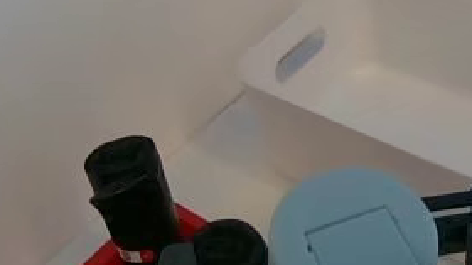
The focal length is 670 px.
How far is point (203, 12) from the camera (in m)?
0.64
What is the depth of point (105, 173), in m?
0.42
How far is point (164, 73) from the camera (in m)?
0.62
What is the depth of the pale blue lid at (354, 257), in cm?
18.5
